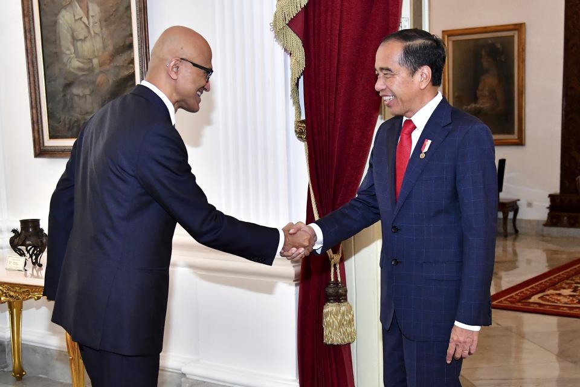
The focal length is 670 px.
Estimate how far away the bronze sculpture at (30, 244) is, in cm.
453.5
